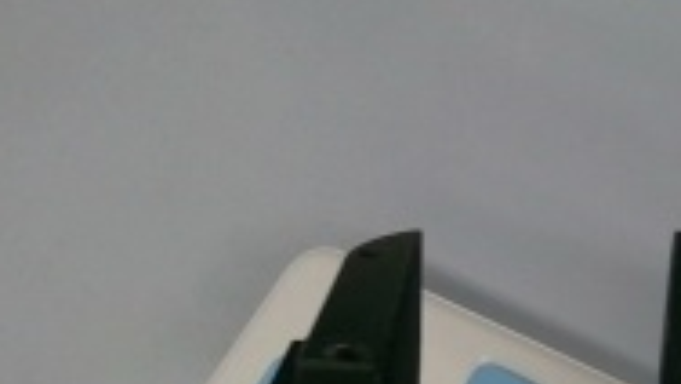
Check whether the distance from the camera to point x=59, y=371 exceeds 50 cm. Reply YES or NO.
NO.
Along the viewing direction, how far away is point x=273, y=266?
25.5 cm.
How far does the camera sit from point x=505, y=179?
23.4 cm.
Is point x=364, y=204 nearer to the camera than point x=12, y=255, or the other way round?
Point x=364, y=204.
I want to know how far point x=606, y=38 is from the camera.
24.5 cm.
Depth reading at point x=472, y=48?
26.8 cm.
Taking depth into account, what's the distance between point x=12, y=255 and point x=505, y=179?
19.2 cm.
